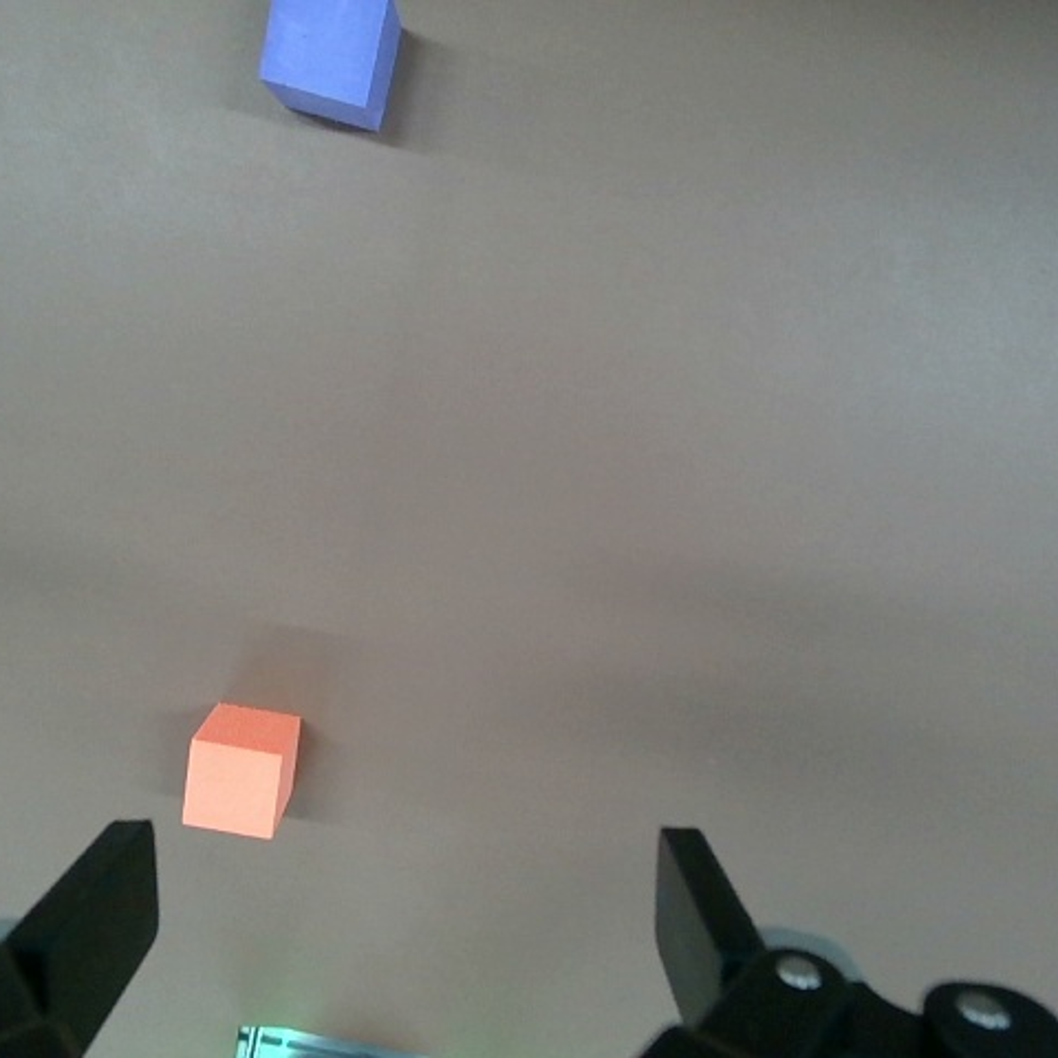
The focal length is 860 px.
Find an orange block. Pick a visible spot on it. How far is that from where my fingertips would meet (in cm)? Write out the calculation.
Where the fingertips would meet: pixel (414, 843), depth ≈ 16.4 cm
Orange block: pixel (241, 748), depth ≈ 55.5 cm
Ahead = object depth - fingertip depth = 55.5 - 16.4 = 39.1 cm
Right of the fingertips ≈ -13.9 cm
Down from the fingertips ≈ 8.1 cm
Total distance = √(ahead² + right² + down²) = √(39.1² + (-13.9)² + 8.1²) = 42.3 cm
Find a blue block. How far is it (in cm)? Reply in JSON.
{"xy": [329, 49], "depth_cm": 44.8}
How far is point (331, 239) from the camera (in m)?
0.530
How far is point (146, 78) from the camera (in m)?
0.509
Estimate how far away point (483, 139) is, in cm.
51.6
